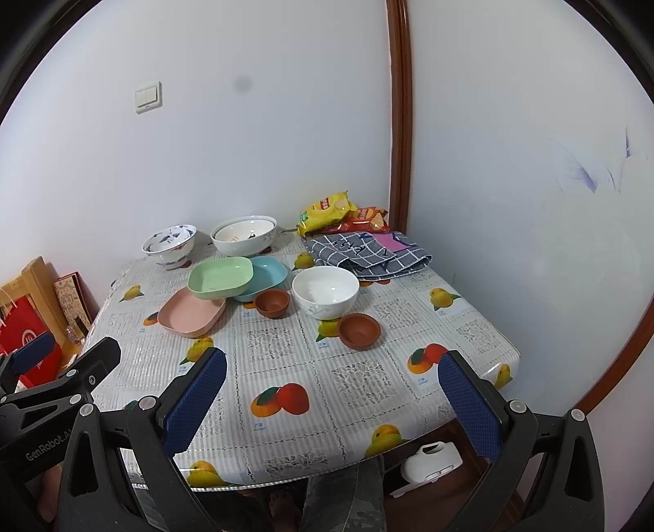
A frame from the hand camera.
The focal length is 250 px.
| measured depth of point (198,289) | 48.2 cm |
| Euclidean point (299,476)–point (166,273) | 61.5 cm |
| point (513,249) to point (355,255) straight line | 38.6 cm |
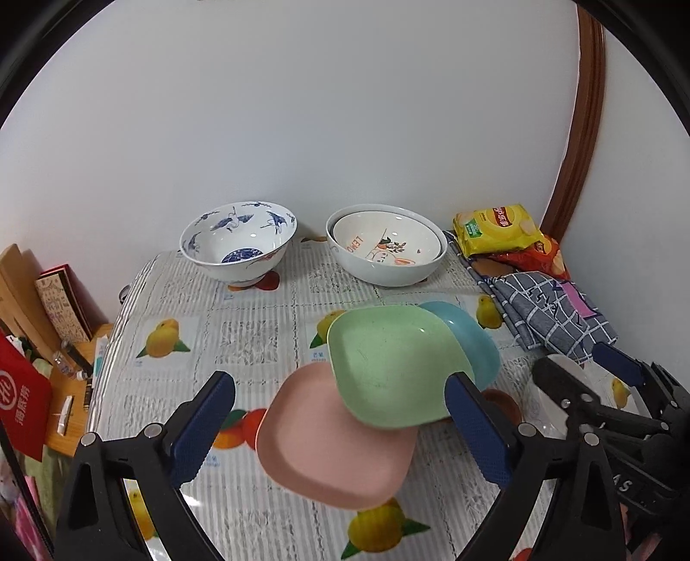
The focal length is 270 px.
| measured depth of point (410,229) | 46.6 cm |
| Euclidean point (410,229)–point (337,127) | 22.6 cm |
| point (477,99) to point (336,396) straight line | 55.7 cm |
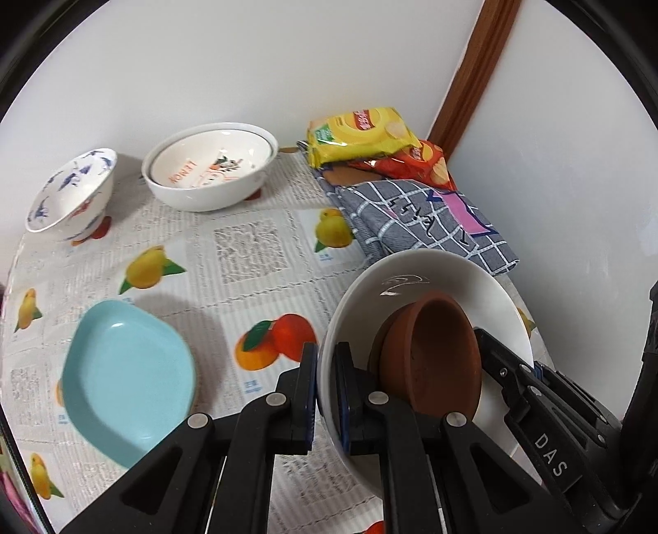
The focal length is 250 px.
| measured depth of point (413,119) | 48.1 cm |
| Euclidean point (384,131)–point (174,283) | 37.5 cm |
| point (344,180) to point (518,270) straight line | 44.0 cm |
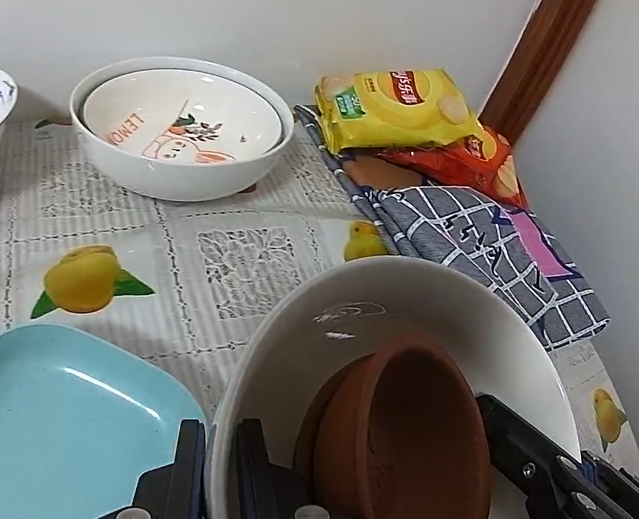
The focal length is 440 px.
| measured depth of point (165,302) | 29.5 cm |
| Euclidean point (162,19)–point (539,461) | 46.1 cm |
| point (288,279) to point (324,197) straight line | 12.2 cm |
